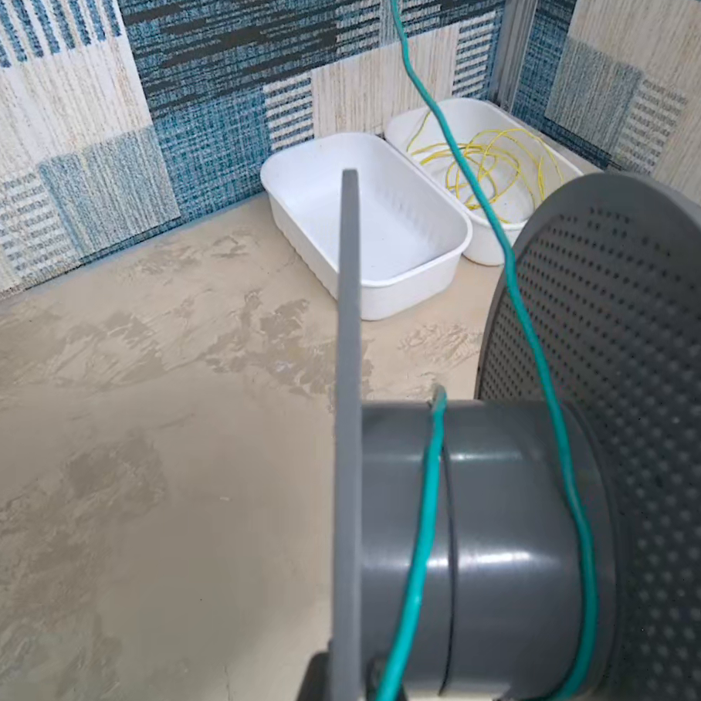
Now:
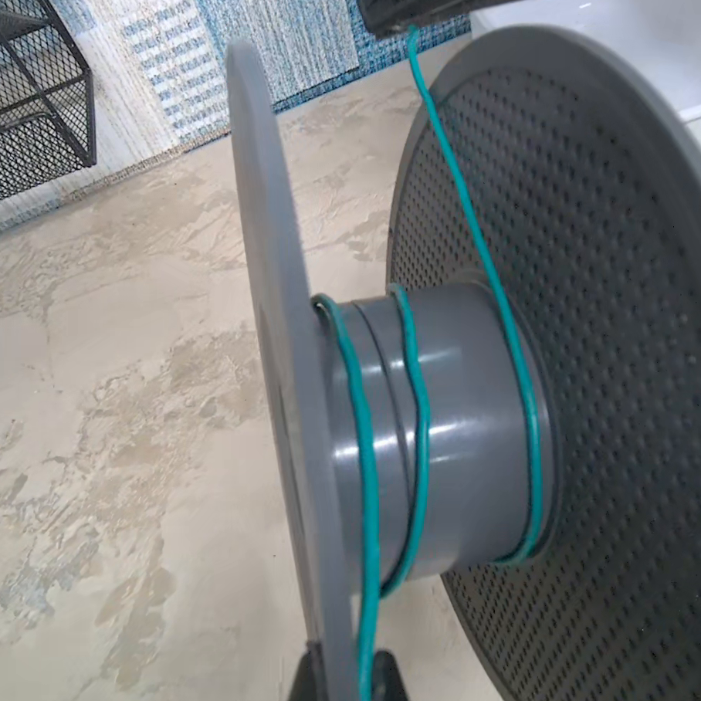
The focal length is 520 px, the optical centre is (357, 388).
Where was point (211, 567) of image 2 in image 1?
[150, 623]
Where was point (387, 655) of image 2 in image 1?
on the gripper
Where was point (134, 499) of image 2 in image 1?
[64, 592]
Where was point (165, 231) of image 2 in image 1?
[31, 365]
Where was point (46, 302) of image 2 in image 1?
out of view
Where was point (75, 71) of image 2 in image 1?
out of view
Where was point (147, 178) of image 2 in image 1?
out of view
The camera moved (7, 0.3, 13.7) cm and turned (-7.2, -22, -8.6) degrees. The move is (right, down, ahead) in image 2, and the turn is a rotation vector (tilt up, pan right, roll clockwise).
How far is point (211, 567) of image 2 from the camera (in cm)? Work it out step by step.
In image 1: (150, 623)
Lens distortion: small, but non-square pixels can throw off triangulation
Estimated depth ≈ 29.4 cm
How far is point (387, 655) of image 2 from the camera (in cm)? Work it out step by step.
In image 1: it moves with the camera, so can't triangulate
Estimated depth ≈ 9.2 cm
